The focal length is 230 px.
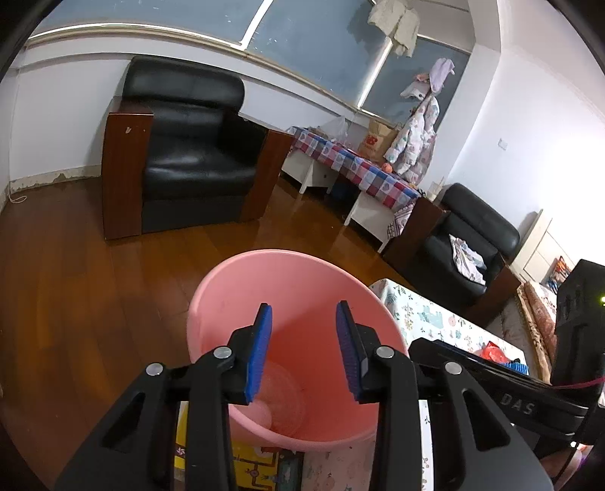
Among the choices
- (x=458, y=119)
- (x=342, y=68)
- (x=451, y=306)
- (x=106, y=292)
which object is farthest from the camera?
(x=342, y=68)

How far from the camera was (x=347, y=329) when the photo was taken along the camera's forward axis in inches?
3.72

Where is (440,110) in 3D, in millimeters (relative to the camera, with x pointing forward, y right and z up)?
(1605, 1268, 1289)

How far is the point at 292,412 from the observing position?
0.920ft

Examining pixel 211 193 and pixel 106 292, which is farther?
pixel 211 193

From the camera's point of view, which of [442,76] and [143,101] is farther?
[442,76]

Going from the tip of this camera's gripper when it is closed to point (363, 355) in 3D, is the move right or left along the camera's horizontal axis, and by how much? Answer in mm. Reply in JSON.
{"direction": "right", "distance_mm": 22}

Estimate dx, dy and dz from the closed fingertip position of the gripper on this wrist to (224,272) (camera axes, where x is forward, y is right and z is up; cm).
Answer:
(9.1, -7.8, 1.2)

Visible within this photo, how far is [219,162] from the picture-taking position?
3.207 ft

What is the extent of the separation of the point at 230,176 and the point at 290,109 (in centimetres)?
121.0

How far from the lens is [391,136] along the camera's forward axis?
5.511 feet

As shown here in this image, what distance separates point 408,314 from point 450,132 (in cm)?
201.6

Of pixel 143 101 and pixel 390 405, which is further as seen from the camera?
pixel 143 101

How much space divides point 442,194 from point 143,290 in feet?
7.126

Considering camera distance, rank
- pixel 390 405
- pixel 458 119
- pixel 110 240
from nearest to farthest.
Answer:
1. pixel 390 405
2. pixel 110 240
3. pixel 458 119

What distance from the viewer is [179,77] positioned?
0.892 metres

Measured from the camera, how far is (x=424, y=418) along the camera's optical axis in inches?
7.49

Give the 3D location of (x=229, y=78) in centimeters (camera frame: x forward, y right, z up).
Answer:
(113.8, -47.6, 108.8)

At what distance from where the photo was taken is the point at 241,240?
45.07 inches

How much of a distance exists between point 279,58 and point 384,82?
131.4 centimetres

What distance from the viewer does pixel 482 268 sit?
4.293 feet

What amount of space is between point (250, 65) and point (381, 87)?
154.3 centimetres

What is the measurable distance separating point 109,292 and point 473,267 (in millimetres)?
1868

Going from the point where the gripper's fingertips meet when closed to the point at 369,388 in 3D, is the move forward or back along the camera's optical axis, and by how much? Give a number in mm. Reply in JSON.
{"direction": "back", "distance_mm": 67}

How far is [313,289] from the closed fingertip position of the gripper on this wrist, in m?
0.178

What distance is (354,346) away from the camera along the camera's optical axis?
83 millimetres

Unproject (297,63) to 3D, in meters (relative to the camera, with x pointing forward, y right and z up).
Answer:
(1.443, -0.055, 1.501)
